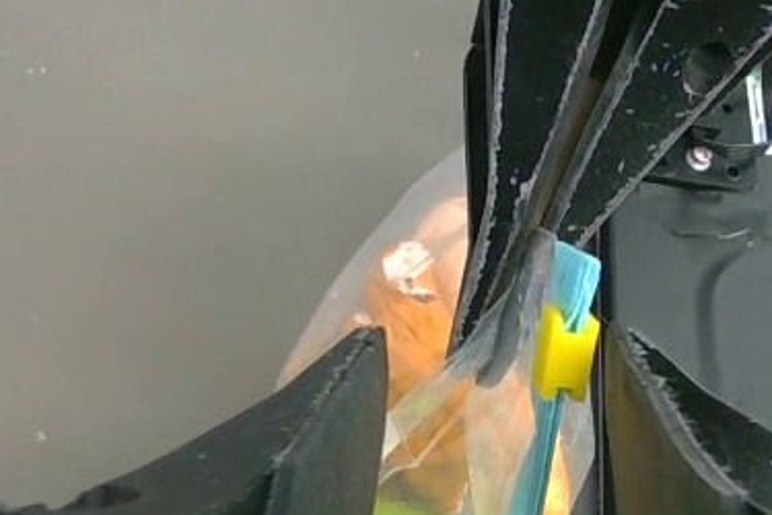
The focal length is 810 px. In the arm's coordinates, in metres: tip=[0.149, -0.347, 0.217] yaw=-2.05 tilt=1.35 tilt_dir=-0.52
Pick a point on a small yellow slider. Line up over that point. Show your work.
Small yellow slider: at (565, 351)
Going straight down, the gripper lands at: (398, 511)
Gap right in the image ≈ 0.010 m
Gap up in the image ≈ -0.005 m, ignoring height (the point only appears above the landing spot because of the viewpoint)
Image right, in the arm's axes = (cos(yaw), sin(yaw)) = (cos(-2.05), sin(-2.05)) = (-0.461, -0.887)
Image up, in the arm's axes = (-sin(yaw), cos(yaw)) = (0.887, -0.461)
Move = gap right * image right + gap up * image up = 0.010 * (-0.461, -0.887) + (-0.005) * (0.887, -0.461) = (-0.009, -0.007) m
New position = tip + move = (0.149, -0.347) + (-0.009, -0.007) = (0.140, -0.354) m
Distance to move = sqrt((-0.009)^2 + (-0.007)^2) = 0.011 m
Lined up already (within 0.02 m)? 0.011 < 0.02, so yes
